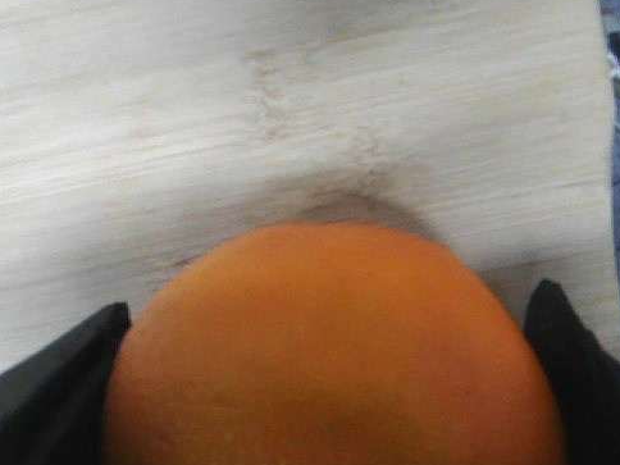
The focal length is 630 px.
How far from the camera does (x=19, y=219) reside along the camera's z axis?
0.138 metres

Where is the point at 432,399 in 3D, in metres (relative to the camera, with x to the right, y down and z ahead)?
(0.016, 0.022, 0.082)

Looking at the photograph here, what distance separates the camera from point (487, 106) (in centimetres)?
12.9

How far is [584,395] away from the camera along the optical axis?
90 mm

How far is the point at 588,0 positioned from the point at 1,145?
0.125 meters

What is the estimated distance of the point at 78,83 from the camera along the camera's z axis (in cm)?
13.4

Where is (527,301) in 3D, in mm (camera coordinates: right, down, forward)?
(46, 15, 132)

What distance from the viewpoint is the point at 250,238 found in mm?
108

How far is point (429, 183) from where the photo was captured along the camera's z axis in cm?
13.1

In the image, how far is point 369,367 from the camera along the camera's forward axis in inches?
3.26

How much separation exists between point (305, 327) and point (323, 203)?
5.1 cm

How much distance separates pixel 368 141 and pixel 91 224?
6.1 cm

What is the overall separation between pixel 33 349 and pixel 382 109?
0.091 m

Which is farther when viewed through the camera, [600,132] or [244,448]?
[600,132]

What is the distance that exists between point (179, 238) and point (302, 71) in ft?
0.145

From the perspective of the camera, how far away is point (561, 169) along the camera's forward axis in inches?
5.06

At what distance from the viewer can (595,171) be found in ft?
0.419

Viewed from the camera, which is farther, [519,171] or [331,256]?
[519,171]

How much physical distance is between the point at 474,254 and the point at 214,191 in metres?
0.057

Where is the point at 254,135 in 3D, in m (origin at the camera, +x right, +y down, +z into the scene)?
(-0.012, -0.021, 0.133)

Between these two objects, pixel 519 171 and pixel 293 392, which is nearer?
pixel 293 392
